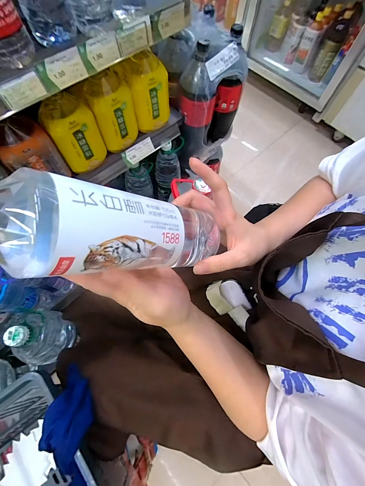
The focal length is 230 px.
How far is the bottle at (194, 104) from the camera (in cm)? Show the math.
Opposite edges: (197, 42), (196, 155)
Real size: about 33.8 cm
Size in pixels = sqrt((197 - 196)^2 + (155 - 42)^2) = 113 px
Depth = focal length * real size / size in pixels = 230 * 33.8 / 113 = 68.8 cm
